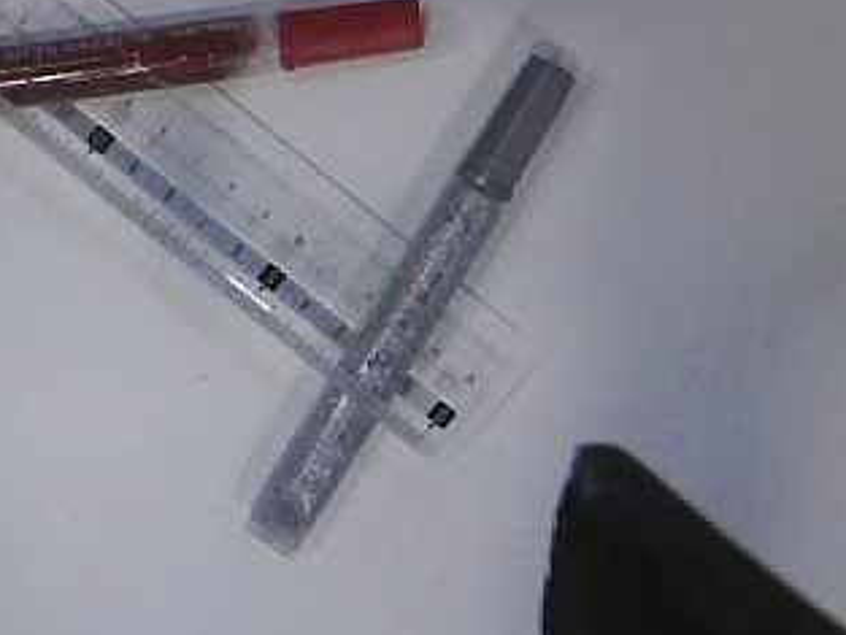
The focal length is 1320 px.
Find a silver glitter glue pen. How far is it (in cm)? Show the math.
Position in the image: (320, 452)
Endpoints: (267, 544), (558, 63)
Size in the image = sqrt((558 - 267)^2 + (544 - 63)^2) = 562 px
True size: about 13.0 cm
Distance = focal length * true size / size in the image = 1320 * 13.0 / 562 = 30.5 cm
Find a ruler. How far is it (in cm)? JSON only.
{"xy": [247, 214], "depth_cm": 30.4}
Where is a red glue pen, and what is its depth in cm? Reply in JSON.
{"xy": [212, 47], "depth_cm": 29.9}
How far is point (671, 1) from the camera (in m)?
0.306
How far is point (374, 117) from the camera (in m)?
0.311
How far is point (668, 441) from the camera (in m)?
0.315
